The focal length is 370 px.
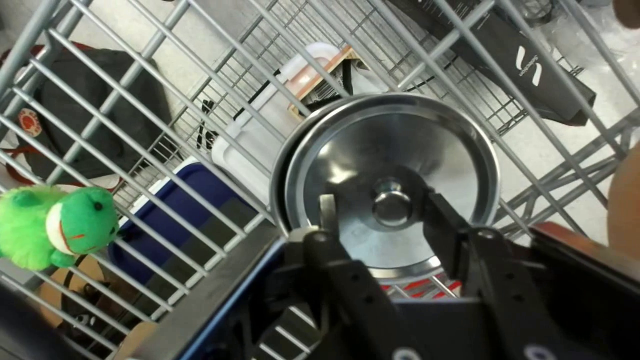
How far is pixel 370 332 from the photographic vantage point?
72 mm

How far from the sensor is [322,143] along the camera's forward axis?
6.62 inches

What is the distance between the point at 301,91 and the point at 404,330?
1.734 feet

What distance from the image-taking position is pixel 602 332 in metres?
0.113

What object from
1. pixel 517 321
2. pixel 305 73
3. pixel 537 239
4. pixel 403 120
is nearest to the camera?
pixel 517 321

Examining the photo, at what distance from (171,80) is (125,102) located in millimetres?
118

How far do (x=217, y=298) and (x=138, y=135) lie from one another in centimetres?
85.8

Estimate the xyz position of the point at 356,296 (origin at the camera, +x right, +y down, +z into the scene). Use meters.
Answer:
(0.008, 0.027, 0.086)

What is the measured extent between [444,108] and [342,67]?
39.1 cm

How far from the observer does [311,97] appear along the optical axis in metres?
0.568

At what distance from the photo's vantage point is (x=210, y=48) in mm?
853

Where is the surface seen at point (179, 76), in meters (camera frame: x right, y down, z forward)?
(-0.338, -0.250, 0.873)

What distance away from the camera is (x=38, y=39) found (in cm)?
19.6

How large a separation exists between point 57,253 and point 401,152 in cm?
20.1

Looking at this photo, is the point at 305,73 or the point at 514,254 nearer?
the point at 514,254

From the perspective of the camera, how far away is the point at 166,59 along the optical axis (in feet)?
2.821

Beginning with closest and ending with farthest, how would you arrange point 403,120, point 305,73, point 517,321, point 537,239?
point 517,321
point 537,239
point 403,120
point 305,73

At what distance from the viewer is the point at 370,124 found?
16.6 centimetres

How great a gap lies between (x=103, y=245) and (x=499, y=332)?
22.0 cm

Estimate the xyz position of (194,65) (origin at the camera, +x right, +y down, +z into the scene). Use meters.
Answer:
(-0.298, -0.274, 0.862)

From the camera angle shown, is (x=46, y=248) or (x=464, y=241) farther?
(x=46, y=248)

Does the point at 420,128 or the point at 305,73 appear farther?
the point at 305,73

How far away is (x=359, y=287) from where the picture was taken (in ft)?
0.294
